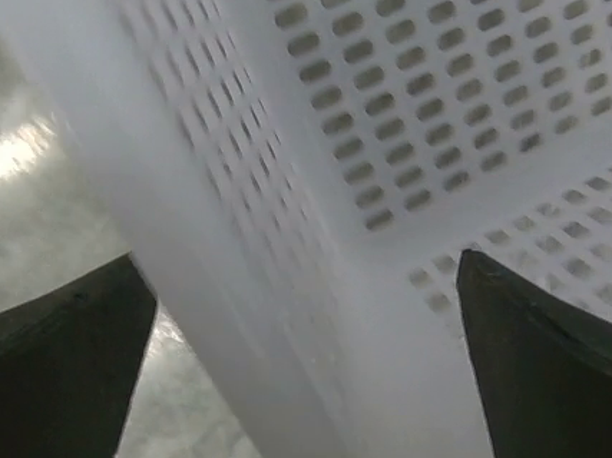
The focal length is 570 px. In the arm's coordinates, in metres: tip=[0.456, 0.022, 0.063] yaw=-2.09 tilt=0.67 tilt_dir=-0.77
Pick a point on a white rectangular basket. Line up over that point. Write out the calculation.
White rectangular basket: pixel (330, 72)
Spot straight below the gripper: (284, 214)
Error right in the picture ≈ 0.017 m
Error up in the picture ≈ 0.049 m
Picture right, in the arm's axes = (cos(yaw), sin(yaw)) = (cos(-2.09), sin(-2.09)) = (-0.496, -0.868)
Picture up, in the arm's axes = (-sin(yaw), cos(yaw)) = (0.868, -0.496)
Move = error right × picture right + error up × picture up = 0.017 × (-0.496, -0.868) + 0.049 × (0.868, -0.496) = (0.034, -0.039) m
Goal = tip + move = (0.456, 0.022) + (0.034, -0.039) = (0.490, -0.017) m
Distance to move = √(0.034² + (-0.039)²) = 0.052 m
Lined up already (within 0.02 m)? 0.052 ≥ 0.02, so no
